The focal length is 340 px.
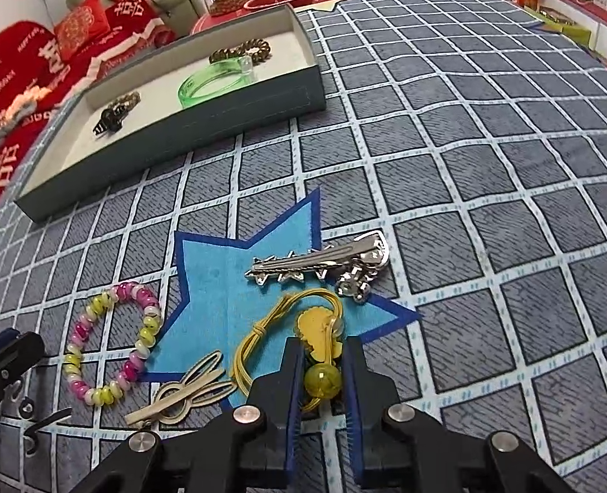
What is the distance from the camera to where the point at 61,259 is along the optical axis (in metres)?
0.21

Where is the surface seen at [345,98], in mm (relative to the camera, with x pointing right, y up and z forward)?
(29, 109, 233)

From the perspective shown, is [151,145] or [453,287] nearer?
[453,287]

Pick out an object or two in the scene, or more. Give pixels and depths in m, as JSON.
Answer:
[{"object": "silver hair clip", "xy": [319, 261], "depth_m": 0.149}, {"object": "beige clip", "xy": [188, 395], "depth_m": 0.132}, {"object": "teal tray", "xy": [174, 150], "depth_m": 0.235}]

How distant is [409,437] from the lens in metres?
0.06

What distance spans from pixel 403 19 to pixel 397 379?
14.85 inches

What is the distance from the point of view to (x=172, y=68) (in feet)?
1.18

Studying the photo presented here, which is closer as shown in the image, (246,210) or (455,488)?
(455,488)

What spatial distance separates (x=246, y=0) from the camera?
955 millimetres

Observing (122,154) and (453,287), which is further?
(122,154)

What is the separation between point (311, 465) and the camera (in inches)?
4.24

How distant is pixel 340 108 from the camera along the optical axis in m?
0.23

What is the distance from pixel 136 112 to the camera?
31.1 centimetres

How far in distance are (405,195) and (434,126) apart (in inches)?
2.50

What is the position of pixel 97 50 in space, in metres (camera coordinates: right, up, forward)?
(-1.045, 0.992, 1.284)

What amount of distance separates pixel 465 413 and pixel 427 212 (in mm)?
94

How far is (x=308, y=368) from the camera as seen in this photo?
114 millimetres

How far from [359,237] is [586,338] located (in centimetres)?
11.5
